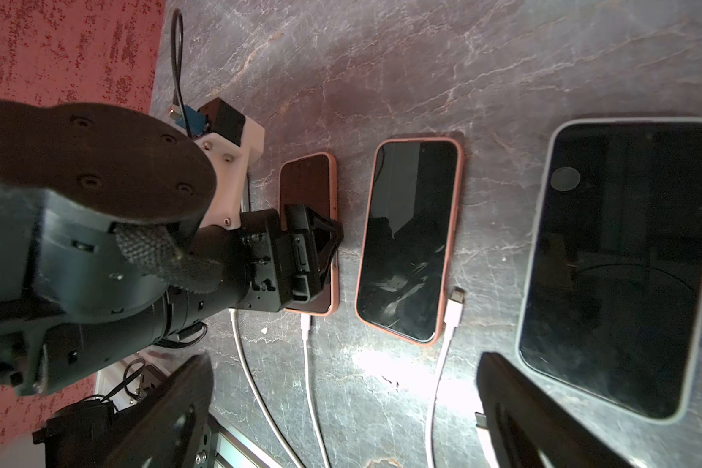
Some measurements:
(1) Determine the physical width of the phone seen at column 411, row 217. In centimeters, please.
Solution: Around 7.5 cm across.
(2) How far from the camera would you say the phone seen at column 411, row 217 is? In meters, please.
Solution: Roughly 0.232 m from the viewpoint.
